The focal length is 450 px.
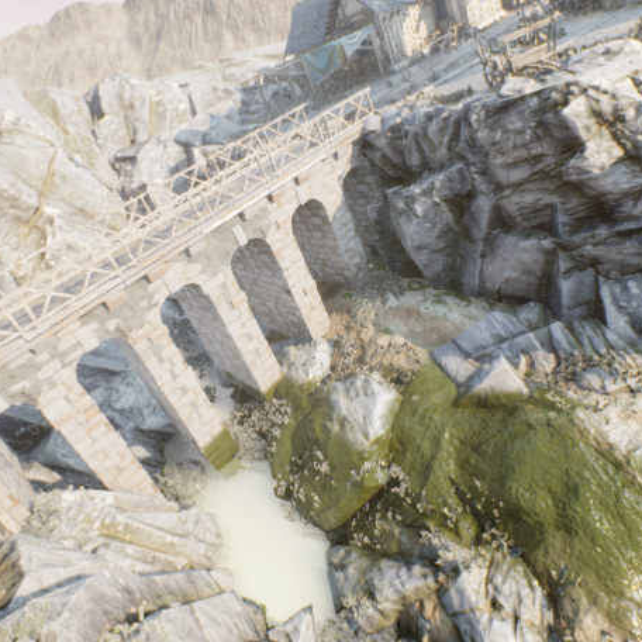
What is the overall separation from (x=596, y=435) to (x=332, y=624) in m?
8.08

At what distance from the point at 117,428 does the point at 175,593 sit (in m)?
9.32

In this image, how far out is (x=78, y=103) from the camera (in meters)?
32.3

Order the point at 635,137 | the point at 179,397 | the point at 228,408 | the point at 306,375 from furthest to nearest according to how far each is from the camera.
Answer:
the point at 228,408 > the point at 306,375 > the point at 179,397 > the point at 635,137

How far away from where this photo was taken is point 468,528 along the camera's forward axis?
1212 cm

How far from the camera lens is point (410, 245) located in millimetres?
17935

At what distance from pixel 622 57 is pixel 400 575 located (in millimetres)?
14567

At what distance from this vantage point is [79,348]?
1281cm

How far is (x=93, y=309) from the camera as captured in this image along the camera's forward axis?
12.8 metres

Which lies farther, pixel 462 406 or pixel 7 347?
pixel 462 406

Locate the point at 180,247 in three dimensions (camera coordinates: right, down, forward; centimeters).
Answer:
(-451, -239, 1387)

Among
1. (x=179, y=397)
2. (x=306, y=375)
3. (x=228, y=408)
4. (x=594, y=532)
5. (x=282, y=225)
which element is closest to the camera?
(x=594, y=532)

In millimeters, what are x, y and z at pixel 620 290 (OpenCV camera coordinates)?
(9141, -1046, 14870)

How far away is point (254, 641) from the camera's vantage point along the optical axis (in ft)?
36.1

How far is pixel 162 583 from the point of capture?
415 inches

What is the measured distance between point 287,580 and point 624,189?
47.6 ft

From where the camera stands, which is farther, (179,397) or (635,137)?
(179,397)

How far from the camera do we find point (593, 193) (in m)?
13.7

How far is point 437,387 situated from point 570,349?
4041 mm

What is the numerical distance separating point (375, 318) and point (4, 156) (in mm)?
23722

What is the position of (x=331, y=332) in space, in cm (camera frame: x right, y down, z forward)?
(36, 41, 1917)

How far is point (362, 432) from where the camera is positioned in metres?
14.5

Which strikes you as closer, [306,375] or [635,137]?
[635,137]
